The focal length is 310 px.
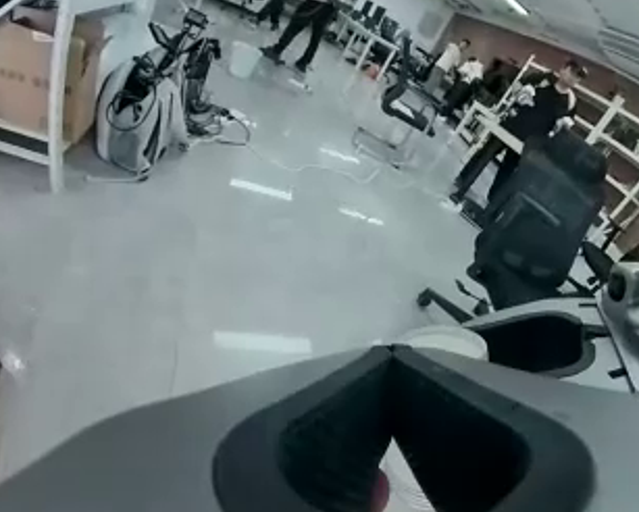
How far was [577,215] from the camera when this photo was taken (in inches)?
45.82

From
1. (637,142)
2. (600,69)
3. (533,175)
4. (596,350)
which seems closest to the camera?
(596,350)

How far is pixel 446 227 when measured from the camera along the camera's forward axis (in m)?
2.25

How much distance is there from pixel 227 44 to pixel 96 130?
9.000ft

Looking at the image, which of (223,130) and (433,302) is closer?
(433,302)

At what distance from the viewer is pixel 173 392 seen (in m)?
0.84

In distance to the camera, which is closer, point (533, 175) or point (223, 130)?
point (533, 175)

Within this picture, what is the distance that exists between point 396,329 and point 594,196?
3.804ft

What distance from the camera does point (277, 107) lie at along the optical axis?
248.2 cm

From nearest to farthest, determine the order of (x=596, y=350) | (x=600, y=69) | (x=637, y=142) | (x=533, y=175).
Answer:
(x=596, y=350), (x=533, y=175), (x=637, y=142), (x=600, y=69)

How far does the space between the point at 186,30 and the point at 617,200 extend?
5.30 metres

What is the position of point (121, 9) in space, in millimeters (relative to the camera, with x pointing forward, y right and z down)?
(2022, -1797, -1963)

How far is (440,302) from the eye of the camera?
4.609 feet

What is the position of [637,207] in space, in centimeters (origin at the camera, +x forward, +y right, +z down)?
(304.6, 448.5, -50.8)

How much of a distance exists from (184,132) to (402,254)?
51.81 inches

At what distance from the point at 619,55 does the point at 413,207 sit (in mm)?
4620

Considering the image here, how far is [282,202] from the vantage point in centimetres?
162.2

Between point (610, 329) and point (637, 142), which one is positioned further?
point (637, 142)

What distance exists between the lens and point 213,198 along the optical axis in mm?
1423

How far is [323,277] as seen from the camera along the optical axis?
1.38m

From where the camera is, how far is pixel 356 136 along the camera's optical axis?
2763 millimetres

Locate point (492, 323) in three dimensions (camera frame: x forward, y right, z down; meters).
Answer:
(0.200, 0.118, 0.051)

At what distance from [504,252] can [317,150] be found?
1.52 meters
